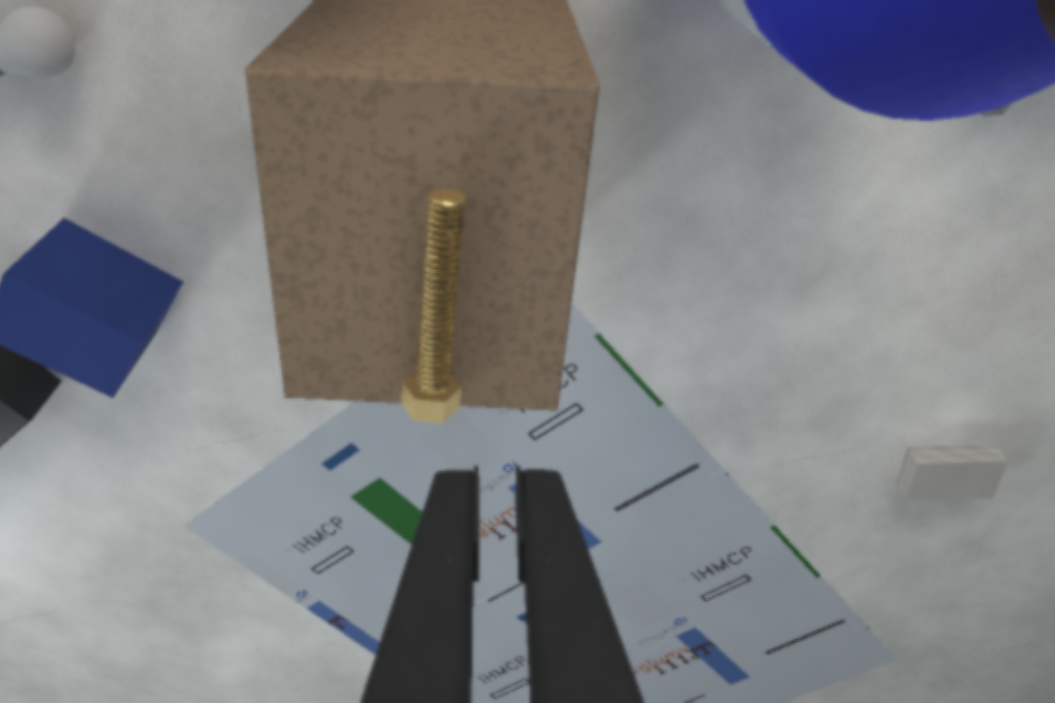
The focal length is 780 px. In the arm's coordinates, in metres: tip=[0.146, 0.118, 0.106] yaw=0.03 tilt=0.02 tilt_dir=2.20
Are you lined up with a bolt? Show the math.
Bolt: at (438, 313)
Where the gripper would land: (497, 307)
Offset right in the picture ≈ -0.013 m
Offset up in the picture ≈ 0.004 m
Picture right, in the arm's axes = (cos(yaw), sin(yaw)) = (cos(0.03), sin(0.03)) = (1.000, 0.030)
Picture up, in the arm's axes = (-sin(yaw), cos(yaw)) = (-0.030, 1.000)
Move = offset right × picture right + offset up × picture up = -0.013 × (1.000, 0.030) + 0.004 × (-0.030, 1.000) = (-0.013, 0.004) m
Target = tip + move = (0.146, 0.118) + (-0.013, 0.004) = (0.133, 0.122) m
Distance to move = √((-0.013)² + 0.004²) = 0.014 m
Lined up (within 0.02 m)? 0.014 < 0.02, so yes
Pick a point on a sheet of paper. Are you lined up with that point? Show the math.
Sheet of paper: at (637, 512)
Where the gripper would land: (497, 307)
Offset right in the picture ≈ 0.062 m
Offset up in the picture ≈ -0.163 m
Picture right, in the arm's axes = (cos(yaw), sin(yaw)) = (cos(0.03), sin(0.03)) = (1.000, 0.030)
Picture up, in the arm's axes = (-sin(yaw), cos(yaw)) = (-0.030, 1.000)
Move = offset right × picture right + offset up × picture up = 0.062 × (1.000, 0.030) + (-0.163) × (-0.030, 1.000) = (0.067, -0.161) m
Target = tip + move = (0.146, 0.118) + (0.067, -0.161) = (0.213, -0.043) m
Distance to move = √(0.067² + (-0.161)²) = 0.174 m
Lined up (within 0.02 m)? 0.174 ≥ 0.02, so no
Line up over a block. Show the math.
Block: at (81, 307)
Where the gripper would land: (497, 307)
Offset right in the picture ≈ -0.134 m
Offset up in the picture ≈ -0.031 m
Picture right, in the arm's axes = (cos(yaw), sin(yaw)) = (cos(0.03), sin(0.03)) = (1.000, 0.030)
Picture up, in the arm's axes = (-sin(yaw), cos(yaw)) = (-0.030, 1.000)
Move = offset right × picture right + offset up × picture up = -0.134 × (1.000, 0.030) + (-0.031) × (-0.030, 1.000) = (-0.133, -0.035) m
Target = tip + move = (0.146, 0.118) + (-0.133, -0.035) = (0.013, 0.083) m
Distance to move = √((-0.133)² + (-0.035)²) = 0.138 m
Lined up before the move (within 0.02 m)? 0.138 ≥ 0.02, so no
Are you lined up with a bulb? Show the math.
Bulb: at (18, 47)
Where the gripper would land: (497, 307)
Offset right in the picture ≈ -0.138 m
Offset up in the picture ≈ 0.044 m
Picture right, in the arm's axes = (cos(yaw), sin(yaw)) = (cos(0.03), sin(0.03)) = (1.000, 0.030)
Picture up, in the arm's axes = (-sin(yaw), cos(yaw)) = (-0.030, 1.000)
Move = offset right × picture right + offset up × picture up = -0.138 × (1.000, 0.030) + 0.044 × (-0.030, 1.000) = (-0.139, 0.040) m
Target = tip + move = (0.146, 0.118) + (-0.139, 0.040) = (0.007, 0.158) m
Distance to move = √((-0.139)² + 0.040²) = 0.145 m
Lined up (within 0.02 m)? 0.145 ≥ 0.02, so no
